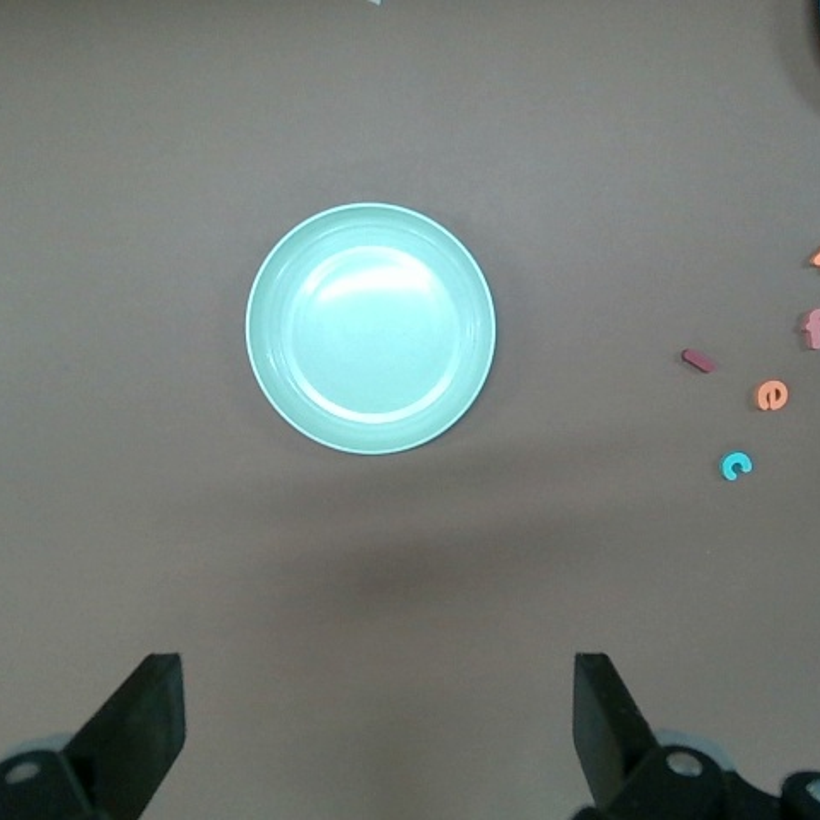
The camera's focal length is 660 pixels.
- fingers to the green plate at pixel (369, 330) how far
[mm]
- 403 mm
